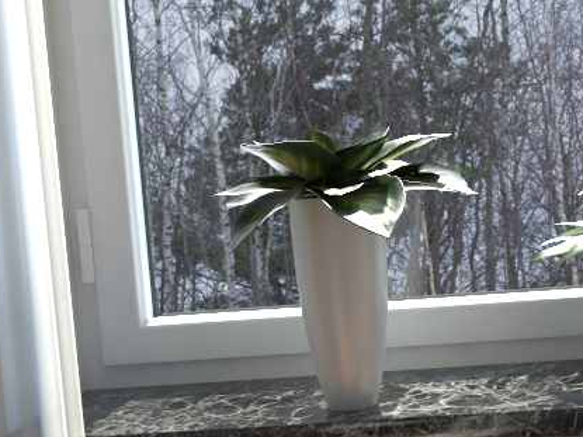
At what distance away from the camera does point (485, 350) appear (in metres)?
1.56

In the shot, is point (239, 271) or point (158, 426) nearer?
point (158, 426)

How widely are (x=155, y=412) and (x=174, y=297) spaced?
219mm

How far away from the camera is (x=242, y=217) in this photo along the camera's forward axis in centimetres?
135

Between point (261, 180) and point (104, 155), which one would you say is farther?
point (104, 155)

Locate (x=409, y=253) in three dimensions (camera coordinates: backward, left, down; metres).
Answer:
(-1.60, -0.15, 0.05)

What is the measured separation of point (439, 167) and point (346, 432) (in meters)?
0.31

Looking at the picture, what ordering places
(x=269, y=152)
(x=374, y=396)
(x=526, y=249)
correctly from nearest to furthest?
(x=269, y=152)
(x=374, y=396)
(x=526, y=249)

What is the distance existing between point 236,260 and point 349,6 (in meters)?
0.36

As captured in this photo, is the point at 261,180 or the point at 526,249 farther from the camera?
the point at 526,249

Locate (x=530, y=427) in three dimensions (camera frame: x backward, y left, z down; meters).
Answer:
(-1.29, -0.25, 0.22)

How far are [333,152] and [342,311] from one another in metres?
0.17

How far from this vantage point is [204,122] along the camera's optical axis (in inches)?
64.5

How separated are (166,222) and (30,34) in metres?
0.39

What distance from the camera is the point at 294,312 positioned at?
1604 millimetres

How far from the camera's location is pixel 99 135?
1629 mm

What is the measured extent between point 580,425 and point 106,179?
0.69 metres

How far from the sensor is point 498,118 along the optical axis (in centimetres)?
156

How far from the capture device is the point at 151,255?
5.48ft

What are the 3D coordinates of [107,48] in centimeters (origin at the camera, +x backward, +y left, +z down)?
(-162, 23, -22)

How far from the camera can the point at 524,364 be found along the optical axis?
5.03 ft

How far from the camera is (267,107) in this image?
1.62m

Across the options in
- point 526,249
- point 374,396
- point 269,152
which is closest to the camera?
point 269,152
